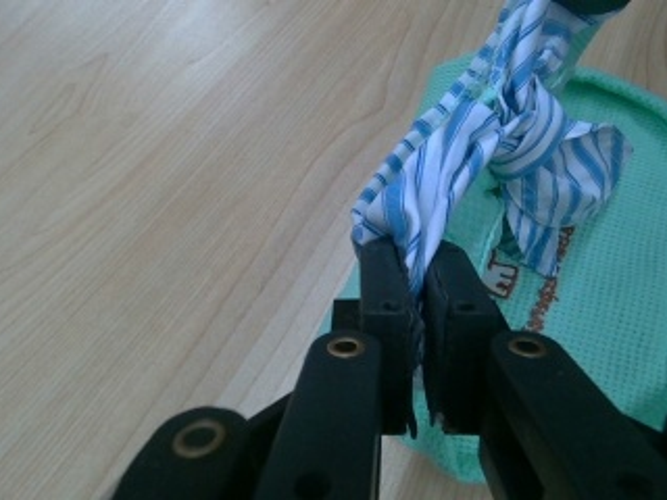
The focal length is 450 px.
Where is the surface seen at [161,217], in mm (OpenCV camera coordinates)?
(-80, -15, 216)

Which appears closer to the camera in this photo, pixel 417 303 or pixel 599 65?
pixel 417 303

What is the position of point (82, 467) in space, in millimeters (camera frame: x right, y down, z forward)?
(-96, 83, 178)

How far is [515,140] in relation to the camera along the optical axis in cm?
10.2

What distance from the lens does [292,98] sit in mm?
233

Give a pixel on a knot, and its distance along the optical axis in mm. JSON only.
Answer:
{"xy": [513, 117], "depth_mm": 101}

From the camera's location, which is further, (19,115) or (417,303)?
(19,115)

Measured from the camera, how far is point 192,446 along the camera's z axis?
57 mm

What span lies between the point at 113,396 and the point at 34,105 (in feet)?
0.561

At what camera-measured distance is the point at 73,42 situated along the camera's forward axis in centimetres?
27.1

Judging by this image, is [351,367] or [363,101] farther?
[363,101]

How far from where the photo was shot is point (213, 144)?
0.229 metres

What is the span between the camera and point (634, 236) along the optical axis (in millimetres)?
178

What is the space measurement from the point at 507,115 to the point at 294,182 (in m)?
0.127

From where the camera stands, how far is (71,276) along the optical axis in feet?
0.692

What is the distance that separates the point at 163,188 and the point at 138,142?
0.108 feet

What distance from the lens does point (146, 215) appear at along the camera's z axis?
0.218 metres

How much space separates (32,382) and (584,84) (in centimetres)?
27.8
